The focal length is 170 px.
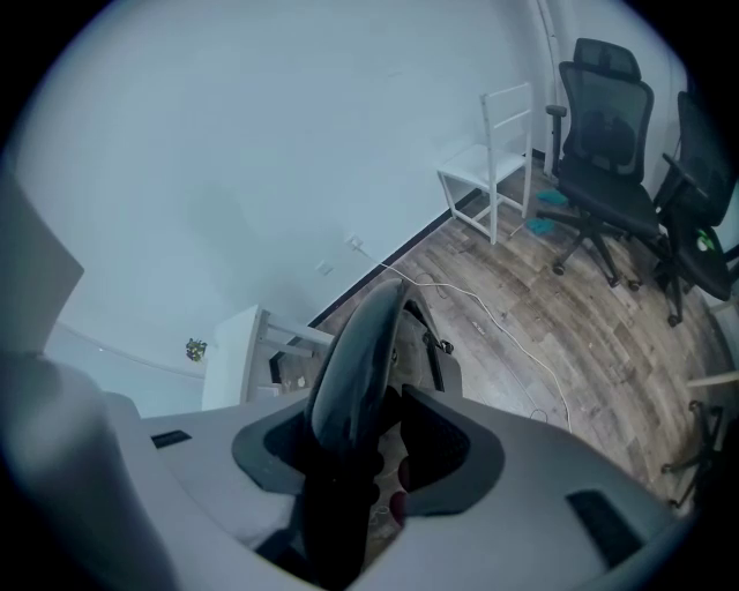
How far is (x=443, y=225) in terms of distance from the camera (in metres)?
1.21

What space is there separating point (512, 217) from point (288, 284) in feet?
5.29

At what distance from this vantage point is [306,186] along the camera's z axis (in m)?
0.73

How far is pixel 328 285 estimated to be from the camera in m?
1.23

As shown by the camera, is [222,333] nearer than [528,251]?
Yes

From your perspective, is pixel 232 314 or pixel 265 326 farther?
pixel 232 314

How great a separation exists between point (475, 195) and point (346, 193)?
102.7 cm

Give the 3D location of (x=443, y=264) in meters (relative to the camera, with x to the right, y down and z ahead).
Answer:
(0.497, -0.250, 1.101)

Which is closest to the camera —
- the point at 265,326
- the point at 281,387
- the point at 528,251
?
the point at 265,326

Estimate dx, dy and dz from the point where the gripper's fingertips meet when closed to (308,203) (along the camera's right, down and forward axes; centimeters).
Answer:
(-30.2, -55.6, 68.9)

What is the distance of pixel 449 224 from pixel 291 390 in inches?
74.37

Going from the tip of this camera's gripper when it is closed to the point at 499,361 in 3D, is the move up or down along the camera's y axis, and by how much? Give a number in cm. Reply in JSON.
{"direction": "down", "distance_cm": 25.1}

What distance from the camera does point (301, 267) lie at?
1.04m

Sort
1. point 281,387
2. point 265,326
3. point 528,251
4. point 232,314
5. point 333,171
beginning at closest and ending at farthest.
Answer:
point 265,326, point 333,171, point 528,251, point 232,314, point 281,387

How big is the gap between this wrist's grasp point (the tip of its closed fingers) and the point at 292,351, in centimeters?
133.5

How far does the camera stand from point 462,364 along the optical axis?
83.8 cm

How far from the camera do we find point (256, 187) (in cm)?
63.4

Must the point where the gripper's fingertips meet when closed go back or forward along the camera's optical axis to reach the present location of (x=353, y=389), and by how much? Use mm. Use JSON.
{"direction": "back", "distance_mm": 35}

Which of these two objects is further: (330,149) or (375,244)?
(375,244)

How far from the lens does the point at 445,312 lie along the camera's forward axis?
98.9cm

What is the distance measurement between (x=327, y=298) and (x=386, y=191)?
33.16 inches

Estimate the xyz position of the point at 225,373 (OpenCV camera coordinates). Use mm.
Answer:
(-583, 289, 562)

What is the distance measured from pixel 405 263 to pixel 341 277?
0.48 m

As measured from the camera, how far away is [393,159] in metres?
0.78

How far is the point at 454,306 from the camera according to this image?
3.192ft

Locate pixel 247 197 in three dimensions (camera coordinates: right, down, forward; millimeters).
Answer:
(-568, -488, 647)

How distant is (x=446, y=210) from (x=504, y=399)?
4.109 ft
